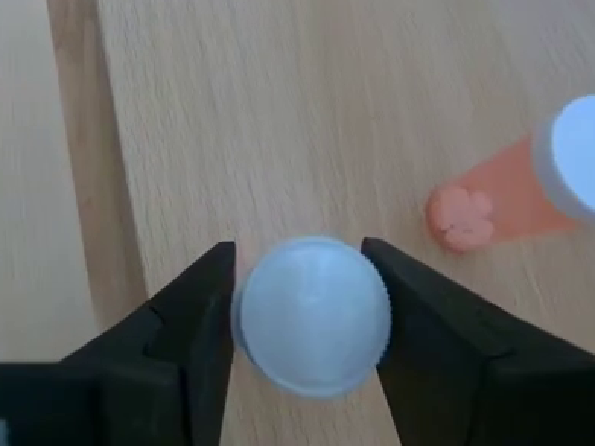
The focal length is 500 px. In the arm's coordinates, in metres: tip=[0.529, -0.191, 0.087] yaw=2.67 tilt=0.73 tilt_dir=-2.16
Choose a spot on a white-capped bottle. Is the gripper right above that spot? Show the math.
White-capped bottle: pixel (311, 315)
Spot straight below the gripper: (301, 262)
Offset right in the image ≈ -0.004 m
Offset up in the image ≈ -0.013 m
Image right, in the arm's axes = (cos(yaw), sin(yaw)) = (cos(2.67), sin(2.67)) = (-0.891, 0.454)
Image up, in the arm's axes = (-sin(yaw), cos(yaw)) = (-0.454, -0.891)
Move = offset right × image right + offset up × image up = -0.004 × (-0.891, 0.454) + (-0.013) × (-0.454, -0.891) = (0.009, 0.010) m
Target = tip + move = (0.529, -0.191) + (0.009, 0.010) = (0.538, -0.181) m
Length of the move = √(0.009² + 0.010²) = 0.013 m
Lined up (within 0.02 m)? 0.013 < 0.02, so yes
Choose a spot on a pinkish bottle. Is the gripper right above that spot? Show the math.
Pinkish bottle: pixel (551, 183)
Spot straight below the gripper: (301, 262)
Offset right in the image ≈ 0.046 m
Offset up in the image ≈ 0.012 m
Image right, in the arm's axes = (cos(yaw), sin(yaw)) = (cos(2.67), sin(2.67)) = (-0.891, 0.454)
Image up, in the arm's axes = (-sin(yaw), cos(yaw)) = (-0.454, -0.891)
Move = offset right × image right + offset up × image up = 0.046 × (-0.891, 0.454) + 0.012 × (-0.454, -0.891) = (-0.046, 0.010) m
Target = tip + move = (0.529, -0.191) + (-0.046, 0.010) = (0.483, -0.181) m
Length of the move = √((-0.046)² + 0.010²) = 0.047 m
Lined up (within 0.02 m)? 0.047 ≥ 0.02, so no
